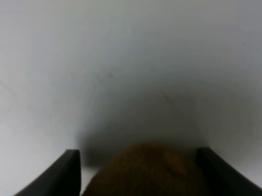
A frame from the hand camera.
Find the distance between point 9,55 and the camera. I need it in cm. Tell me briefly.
From the viewpoint of this photo, point 9,55 is 11.5 centimetres away.
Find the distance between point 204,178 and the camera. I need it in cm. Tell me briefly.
From the viewpoint of this photo, point 204,178 is 11.0 centimetres away.
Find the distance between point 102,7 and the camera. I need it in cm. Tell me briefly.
From the viewpoint of this photo, point 102,7 is 10.9 centimetres away.
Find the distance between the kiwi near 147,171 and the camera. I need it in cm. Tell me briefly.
From the viewpoint of this photo, the kiwi near 147,171 is 10.0 centimetres away.
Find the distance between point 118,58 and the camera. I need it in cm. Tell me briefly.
From the viewpoint of this photo, point 118,58 is 11.7 centimetres away.
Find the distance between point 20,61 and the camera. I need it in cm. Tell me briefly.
From the viewpoint of this photo, point 20,61 is 11.6 centimetres away.
